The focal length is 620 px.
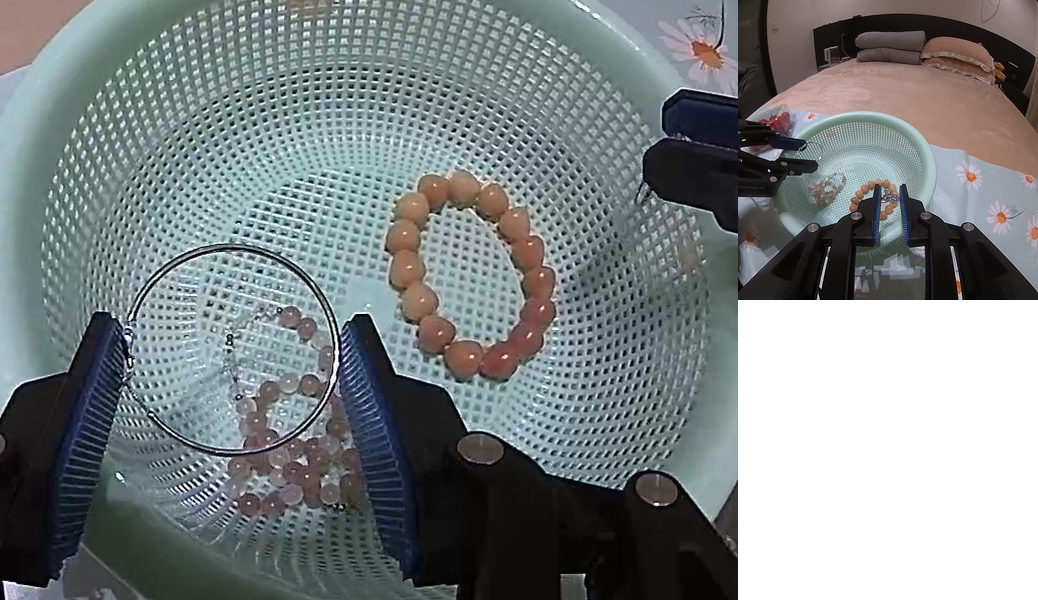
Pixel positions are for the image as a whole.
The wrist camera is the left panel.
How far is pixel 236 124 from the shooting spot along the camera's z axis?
21.1 centimetres

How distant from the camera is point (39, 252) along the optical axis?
121mm

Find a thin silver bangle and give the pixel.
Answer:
(230, 257)

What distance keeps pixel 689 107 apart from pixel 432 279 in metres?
0.103

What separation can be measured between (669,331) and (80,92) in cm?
18.2

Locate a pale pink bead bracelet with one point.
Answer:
(290, 457)

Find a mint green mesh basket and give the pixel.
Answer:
(29, 167)

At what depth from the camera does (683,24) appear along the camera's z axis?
305 mm

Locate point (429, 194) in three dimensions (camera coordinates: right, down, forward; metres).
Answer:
(0.022, -0.037, 0.220)

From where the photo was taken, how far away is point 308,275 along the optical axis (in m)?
0.205

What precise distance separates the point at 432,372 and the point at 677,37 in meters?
0.245

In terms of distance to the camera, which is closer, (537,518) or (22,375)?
(537,518)

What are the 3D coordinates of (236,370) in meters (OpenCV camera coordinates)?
(-0.040, 0.022, 0.187)

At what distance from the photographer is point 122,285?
7.16 inches

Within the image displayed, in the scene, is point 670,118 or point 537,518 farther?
point 670,118

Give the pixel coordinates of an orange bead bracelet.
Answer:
(471, 272)

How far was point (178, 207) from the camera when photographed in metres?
0.202

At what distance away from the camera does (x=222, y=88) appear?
0.197 meters

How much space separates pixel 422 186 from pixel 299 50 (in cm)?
6.5

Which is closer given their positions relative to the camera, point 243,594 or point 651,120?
point 243,594

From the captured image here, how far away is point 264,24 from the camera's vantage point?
18.6cm
